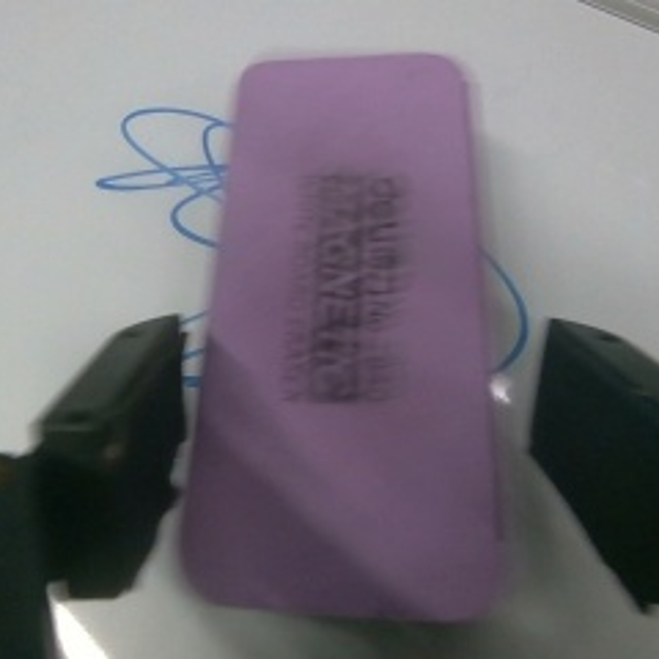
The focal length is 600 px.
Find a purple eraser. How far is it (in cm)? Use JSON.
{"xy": [344, 498], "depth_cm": 8.4}
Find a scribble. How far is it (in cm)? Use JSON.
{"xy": [193, 179], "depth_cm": 15.8}
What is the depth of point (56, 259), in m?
0.15
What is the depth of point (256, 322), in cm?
9.4
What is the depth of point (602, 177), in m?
0.14
